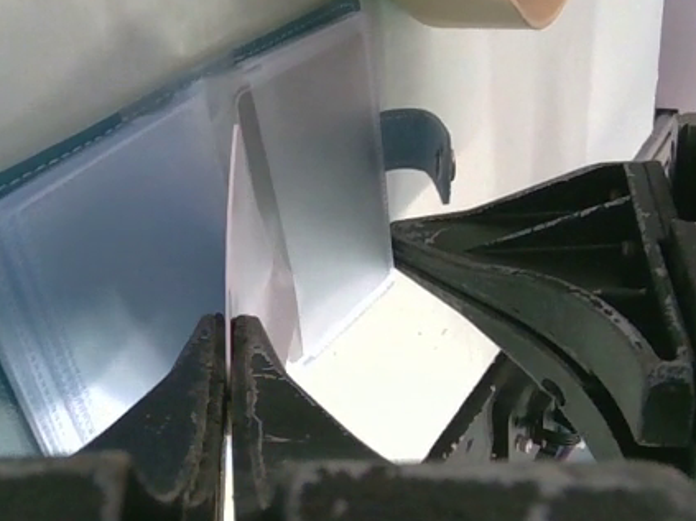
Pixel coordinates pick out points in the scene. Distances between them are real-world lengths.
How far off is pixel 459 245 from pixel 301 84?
0.253 feet

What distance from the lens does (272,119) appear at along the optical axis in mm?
182

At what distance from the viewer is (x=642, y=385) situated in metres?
0.160

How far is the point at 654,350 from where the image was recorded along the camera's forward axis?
173 mm

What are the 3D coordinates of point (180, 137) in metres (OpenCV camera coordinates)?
(-0.039, -0.028, 0.158)

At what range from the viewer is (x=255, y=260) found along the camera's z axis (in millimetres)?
187

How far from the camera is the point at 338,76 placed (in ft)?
0.656

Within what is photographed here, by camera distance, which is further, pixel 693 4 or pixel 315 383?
pixel 693 4

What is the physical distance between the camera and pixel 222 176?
172 millimetres

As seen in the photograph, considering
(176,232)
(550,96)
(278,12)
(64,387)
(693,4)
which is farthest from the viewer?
(693,4)

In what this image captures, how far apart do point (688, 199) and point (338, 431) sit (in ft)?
0.524

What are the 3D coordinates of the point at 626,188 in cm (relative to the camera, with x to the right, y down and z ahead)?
(8.1, -2.2, 22.4)

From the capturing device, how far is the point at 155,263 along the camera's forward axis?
0.157m

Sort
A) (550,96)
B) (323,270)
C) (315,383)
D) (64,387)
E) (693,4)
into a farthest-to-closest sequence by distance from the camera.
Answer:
1. (693,4)
2. (550,96)
3. (315,383)
4. (323,270)
5. (64,387)

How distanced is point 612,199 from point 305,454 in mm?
172

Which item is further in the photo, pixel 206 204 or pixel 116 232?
pixel 206 204

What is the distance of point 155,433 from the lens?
0.271 ft

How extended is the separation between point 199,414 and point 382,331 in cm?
19.1

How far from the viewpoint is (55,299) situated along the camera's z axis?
13.5 centimetres

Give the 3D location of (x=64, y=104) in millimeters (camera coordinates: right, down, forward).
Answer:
(-58, -32, 137)

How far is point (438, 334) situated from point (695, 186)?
13.9cm

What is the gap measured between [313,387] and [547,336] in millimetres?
79

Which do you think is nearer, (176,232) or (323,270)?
(176,232)
